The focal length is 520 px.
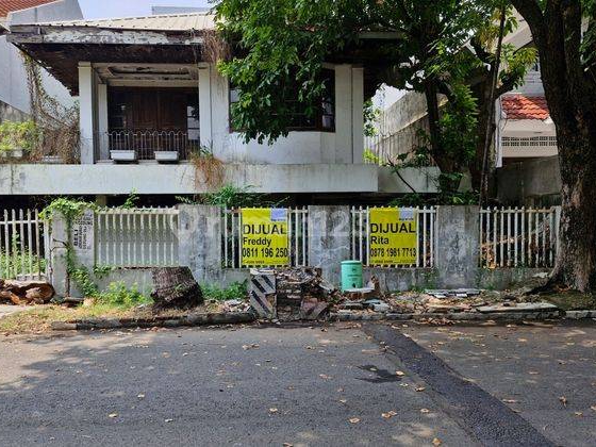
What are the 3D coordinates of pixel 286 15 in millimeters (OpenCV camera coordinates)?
(-211, -3800, 9535)

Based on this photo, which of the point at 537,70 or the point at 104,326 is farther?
the point at 537,70

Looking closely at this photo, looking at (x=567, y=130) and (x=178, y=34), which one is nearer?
(x=567, y=130)

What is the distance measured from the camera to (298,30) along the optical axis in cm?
1022

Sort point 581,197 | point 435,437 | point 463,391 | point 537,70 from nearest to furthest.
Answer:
point 435,437 < point 463,391 < point 581,197 < point 537,70

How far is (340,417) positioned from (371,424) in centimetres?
24

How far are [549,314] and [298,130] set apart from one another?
639 cm

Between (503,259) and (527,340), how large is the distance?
11.4 ft

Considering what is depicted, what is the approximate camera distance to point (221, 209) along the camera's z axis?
30.1ft

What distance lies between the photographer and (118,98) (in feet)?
43.4

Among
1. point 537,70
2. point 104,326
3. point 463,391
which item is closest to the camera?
point 463,391

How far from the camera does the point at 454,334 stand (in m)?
6.84

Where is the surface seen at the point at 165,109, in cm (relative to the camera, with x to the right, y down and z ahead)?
(-344, -297, 1337)

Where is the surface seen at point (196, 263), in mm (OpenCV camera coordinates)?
(-1788, 700, 9076)

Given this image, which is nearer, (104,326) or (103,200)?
(104,326)

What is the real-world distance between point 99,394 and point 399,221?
6.42 metres

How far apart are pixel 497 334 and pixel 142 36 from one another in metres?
8.77

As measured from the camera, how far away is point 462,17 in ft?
34.5

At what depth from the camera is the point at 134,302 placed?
854 cm

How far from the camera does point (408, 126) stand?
15928 mm

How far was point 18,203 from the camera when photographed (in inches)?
480

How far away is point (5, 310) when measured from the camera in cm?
805

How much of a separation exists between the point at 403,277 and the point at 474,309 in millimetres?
1558
